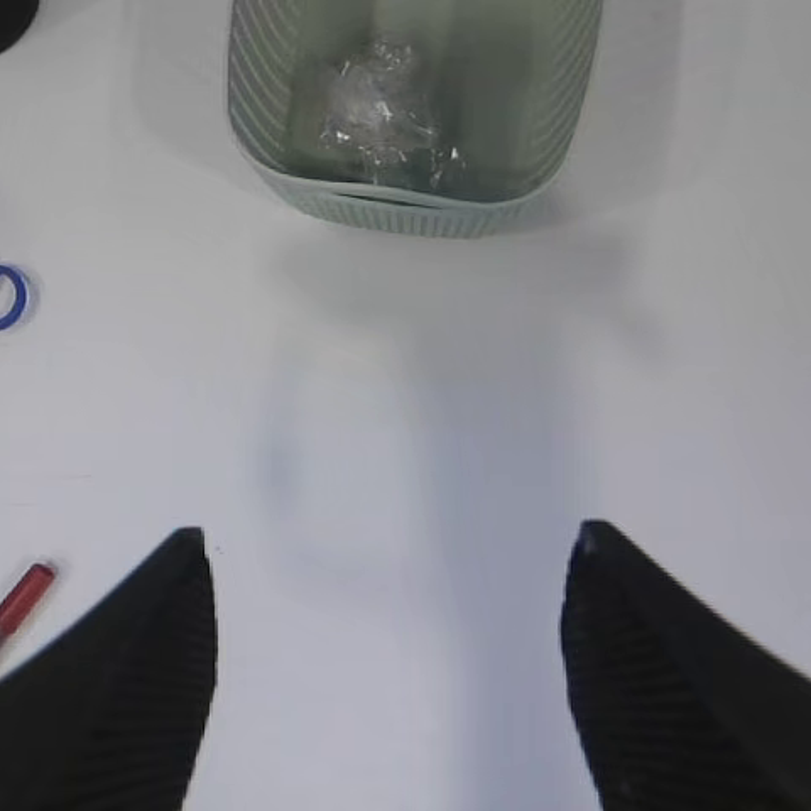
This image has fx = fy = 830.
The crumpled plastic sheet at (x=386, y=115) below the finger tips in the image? No.
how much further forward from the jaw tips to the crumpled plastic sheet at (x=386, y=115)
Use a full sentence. Measured along the approach axis, the fingertips are short of the crumpled plastic sheet at (x=386, y=115) by 0.322 metres.
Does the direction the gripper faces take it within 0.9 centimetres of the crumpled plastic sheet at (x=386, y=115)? No.
